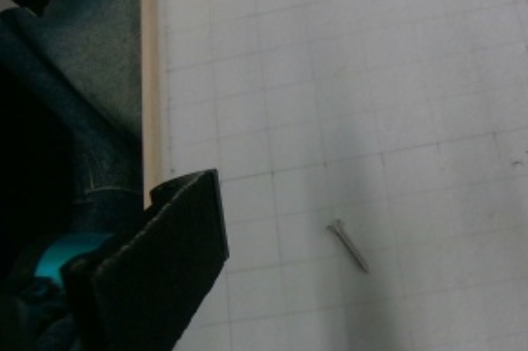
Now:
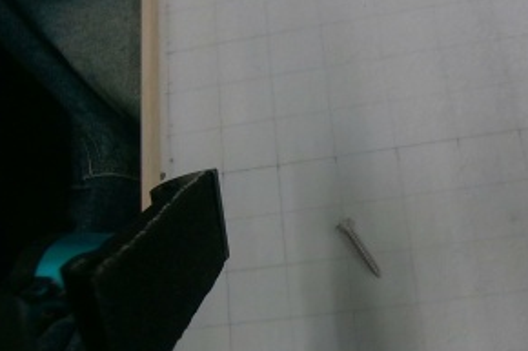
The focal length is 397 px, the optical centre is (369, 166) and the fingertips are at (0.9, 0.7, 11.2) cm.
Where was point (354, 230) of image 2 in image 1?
[343, 230]
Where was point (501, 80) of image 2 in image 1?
[477, 88]
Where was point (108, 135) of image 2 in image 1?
[108, 150]
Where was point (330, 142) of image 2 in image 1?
[320, 149]
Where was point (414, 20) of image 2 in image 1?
[395, 35]
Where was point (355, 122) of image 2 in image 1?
[343, 130]
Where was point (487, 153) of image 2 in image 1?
[465, 156]
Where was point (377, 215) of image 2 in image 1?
[365, 216]
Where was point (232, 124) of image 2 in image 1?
[228, 135]
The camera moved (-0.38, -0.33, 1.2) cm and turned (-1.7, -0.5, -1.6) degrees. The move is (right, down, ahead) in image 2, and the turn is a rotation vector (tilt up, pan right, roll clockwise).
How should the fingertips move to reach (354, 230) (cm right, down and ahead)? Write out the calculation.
Same point in image 1: (343, 230)
Lens distortion: small
Without the rotation = (343, 230) rotated by (1.7, 0.5, 1.6) degrees = (345, 217)
Shift in y = 217 − 230 = -13 px
Pixels from centre = 217 − 166 = 51 px
Depth = (focal length × move down − pixels from centre × move ahead) / shift = (397 × (-0.33) − 51 × 1.2) / (-13) = (-131.01 − 61.2) / (-13) = -192.21 / (-13) = 14.8 cm
Right of the camera = (x − centre x) × depth / focal length = (354 − 369) × 14.8 / 397 = -0.6 cm
Down from the camera = (y − centre y) × depth / focal length = (230 − 166) × 14.8 / 397 = 2.4 cm
From the fingertips = (right, down, depth) − fingertips = (-0.6, 2.4, 14.8) − (0.9, 0.7, 11.2) = (-1.5, 1.7, 3.6) cm
Between the fingers? no
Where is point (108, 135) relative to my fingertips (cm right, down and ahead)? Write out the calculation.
Same point in image 1: (108, 150)
Lens distortion: small
Without the rotation = (108, 150) rotated by (1.7, 0.5, 1.6) degrees = (113, 131)
Shift in x = 113 − 108 = 5 px, too small to triangulate
Estimated depth ≈ 25.3 cm
Right of the camera ≈ -16.8 cm
Down from the camera ≈ -2.0 cm
From the fingertips = (right, down, depth) − fingertips = (-16.8, -2.0, 25.3) − (0.9, 0.7, 11.2) = (-17.7, -2.7, 14.1) cm
Between the fingers? no
